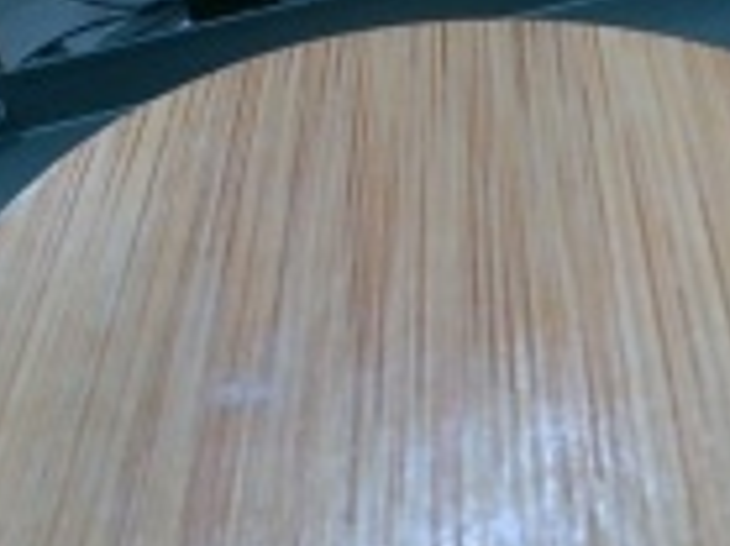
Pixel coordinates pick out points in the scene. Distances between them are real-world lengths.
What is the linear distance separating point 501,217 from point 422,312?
0.012 metres

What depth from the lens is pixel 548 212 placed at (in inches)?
3.47

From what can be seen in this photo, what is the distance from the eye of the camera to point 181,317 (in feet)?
0.266

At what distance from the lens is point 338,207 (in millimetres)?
89

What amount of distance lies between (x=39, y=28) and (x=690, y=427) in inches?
75.40

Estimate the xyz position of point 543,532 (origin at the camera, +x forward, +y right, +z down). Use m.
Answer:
(0.067, 0.011, 0.016)

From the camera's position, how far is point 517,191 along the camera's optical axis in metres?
0.090

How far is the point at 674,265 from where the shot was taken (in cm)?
8.4

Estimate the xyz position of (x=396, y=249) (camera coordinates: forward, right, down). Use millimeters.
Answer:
(86, 2, -2)

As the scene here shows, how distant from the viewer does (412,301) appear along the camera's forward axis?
0.081 m

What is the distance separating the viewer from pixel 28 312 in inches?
3.24

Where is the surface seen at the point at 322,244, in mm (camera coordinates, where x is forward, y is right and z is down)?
(86, -3, -2)

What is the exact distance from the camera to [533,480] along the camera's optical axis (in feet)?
0.230

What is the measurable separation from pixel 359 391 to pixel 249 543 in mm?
13

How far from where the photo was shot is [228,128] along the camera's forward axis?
0.097 metres
